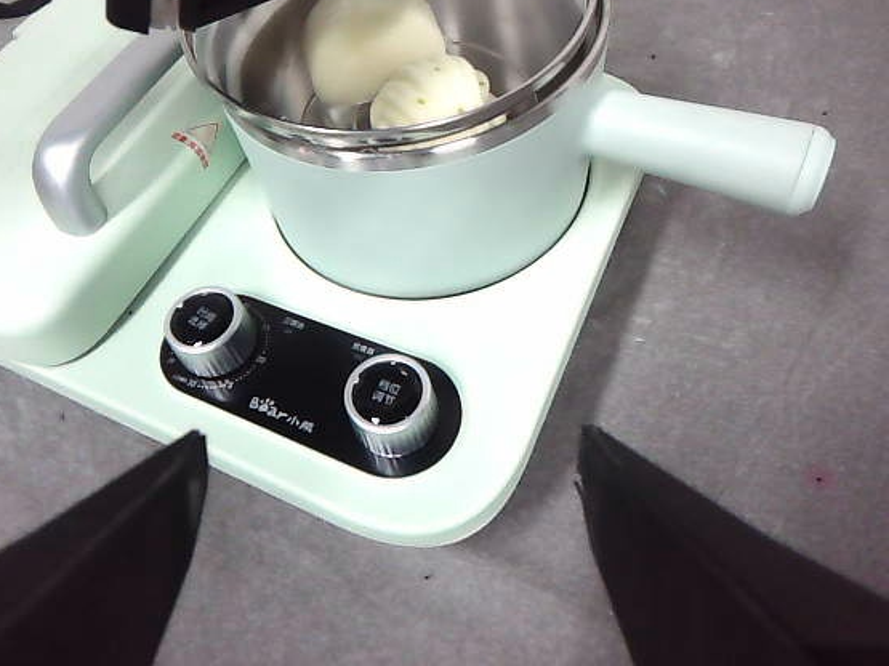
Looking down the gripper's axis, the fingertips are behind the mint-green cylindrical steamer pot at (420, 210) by 150 millimeters.
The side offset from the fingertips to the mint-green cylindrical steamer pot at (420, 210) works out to 11 millimeters to the right.
